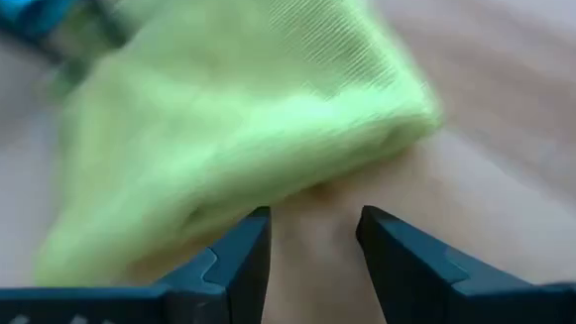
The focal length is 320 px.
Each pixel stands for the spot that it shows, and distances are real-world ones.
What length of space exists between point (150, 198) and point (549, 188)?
0.426 ft

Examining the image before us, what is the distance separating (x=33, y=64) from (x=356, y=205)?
21.9cm

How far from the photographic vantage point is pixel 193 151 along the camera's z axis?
0.111 metres

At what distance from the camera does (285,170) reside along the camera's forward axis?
10.5cm

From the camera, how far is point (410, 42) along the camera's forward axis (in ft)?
0.447

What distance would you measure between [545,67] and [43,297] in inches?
6.07

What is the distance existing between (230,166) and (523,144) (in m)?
0.100

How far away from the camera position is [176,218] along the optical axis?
0.349 ft

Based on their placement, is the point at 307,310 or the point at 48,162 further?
the point at 48,162

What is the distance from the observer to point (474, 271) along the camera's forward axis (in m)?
0.063

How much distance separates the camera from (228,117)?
0.381ft

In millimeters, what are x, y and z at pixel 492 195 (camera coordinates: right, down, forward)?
(68, 11, 106)

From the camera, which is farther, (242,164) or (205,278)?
(242,164)

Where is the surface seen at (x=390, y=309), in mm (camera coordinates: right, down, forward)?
(27, 39, 85)

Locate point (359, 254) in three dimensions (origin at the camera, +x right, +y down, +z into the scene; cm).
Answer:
(2.5, 3.2, 11.1)

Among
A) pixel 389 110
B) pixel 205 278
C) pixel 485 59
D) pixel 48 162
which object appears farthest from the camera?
pixel 48 162

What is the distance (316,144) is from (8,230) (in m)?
0.166

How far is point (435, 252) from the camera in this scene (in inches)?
2.82

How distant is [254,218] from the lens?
9.2 centimetres

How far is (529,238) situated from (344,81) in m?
0.077

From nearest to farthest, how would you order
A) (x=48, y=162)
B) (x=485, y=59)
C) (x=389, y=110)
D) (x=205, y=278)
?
(x=205, y=278), (x=389, y=110), (x=485, y=59), (x=48, y=162)

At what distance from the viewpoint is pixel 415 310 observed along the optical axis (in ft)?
0.233
